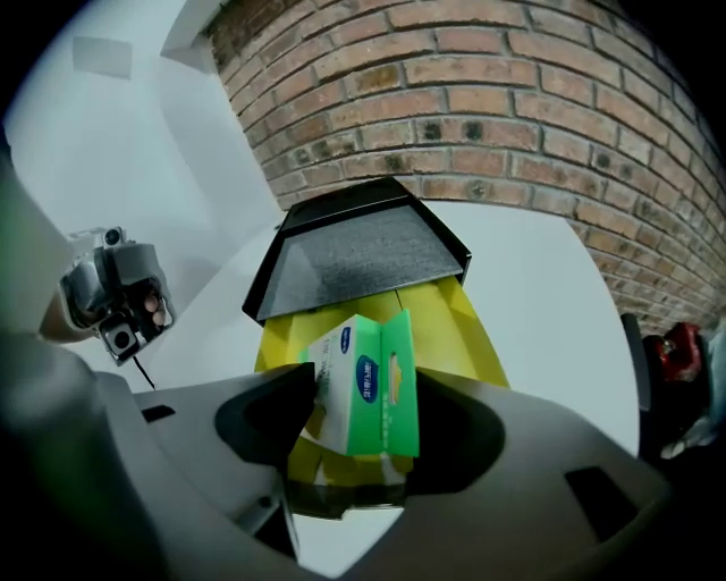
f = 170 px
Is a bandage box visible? yes
